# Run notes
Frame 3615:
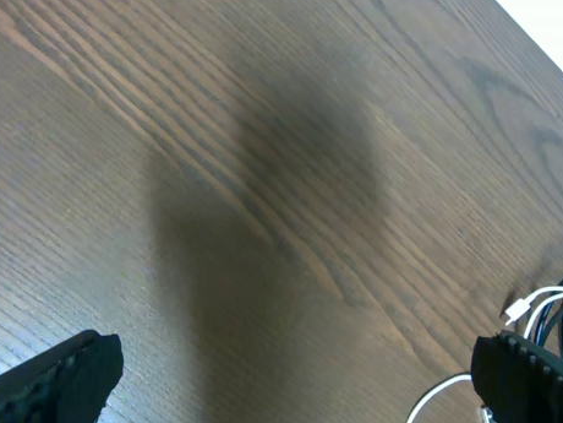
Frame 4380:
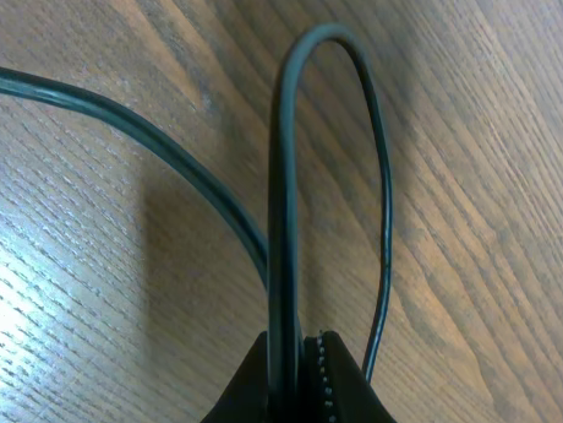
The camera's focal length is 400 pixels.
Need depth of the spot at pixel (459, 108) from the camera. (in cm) 19.4
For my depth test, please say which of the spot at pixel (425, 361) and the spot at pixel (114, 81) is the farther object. spot at pixel (425, 361)
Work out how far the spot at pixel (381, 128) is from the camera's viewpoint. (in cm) 17.7
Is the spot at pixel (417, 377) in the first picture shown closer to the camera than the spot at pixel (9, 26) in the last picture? Nope
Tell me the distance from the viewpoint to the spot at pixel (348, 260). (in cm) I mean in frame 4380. 17.6
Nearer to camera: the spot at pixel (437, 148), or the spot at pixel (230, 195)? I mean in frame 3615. spot at pixel (230, 195)
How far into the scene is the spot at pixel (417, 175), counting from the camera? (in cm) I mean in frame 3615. 31.4
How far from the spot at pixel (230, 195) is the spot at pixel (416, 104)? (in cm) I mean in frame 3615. 18.0
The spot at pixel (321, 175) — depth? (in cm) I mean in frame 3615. 28.6
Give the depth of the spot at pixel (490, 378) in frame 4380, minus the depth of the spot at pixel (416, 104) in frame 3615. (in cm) -11.5
